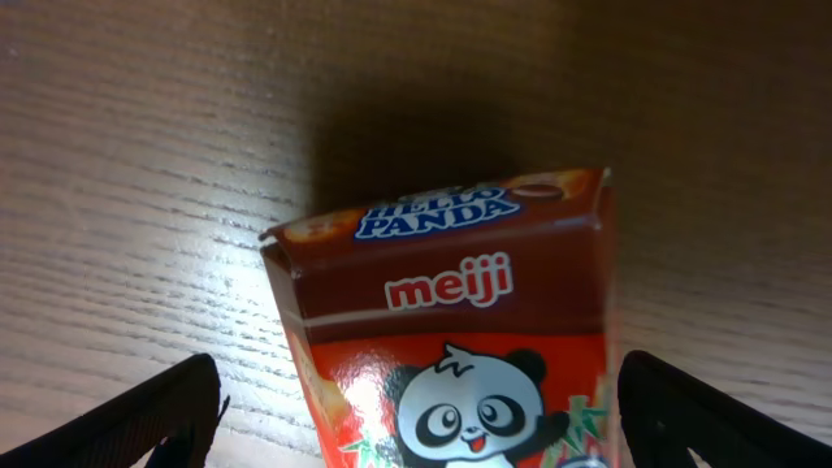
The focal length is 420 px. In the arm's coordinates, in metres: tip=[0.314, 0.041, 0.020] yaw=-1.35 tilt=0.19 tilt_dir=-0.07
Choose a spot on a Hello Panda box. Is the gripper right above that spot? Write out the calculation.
Hello Panda box: at (440, 285)
Where the gripper would land: (411, 386)
Error right in the image ≈ 0.005 m
Error up in the image ≈ 0.028 m
Image right, in the arm's axes = (cos(yaw), sin(yaw)) = (cos(-1.35), sin(-1.35)) = (0.219, -0.976)
Image up, in the arm's axes = (-sin(yaw), cos(yaw)) = (0.976, 0.219)
Move = error right * image right + error up * image up = 0.005 * (0.219, -0.976) + 0.028 * (0.976, 0.219) = (0.028, 0.001) m
Target = tip + move = (0.314, 0.041) + (0.028, 0.001) = (0.342, 0.042) m
Length of the move = sqrt(0.028^2 + 0.001^2) = 0.028 m
Lined up (within 0.02 m)? 0.028 >= 0.02, so no
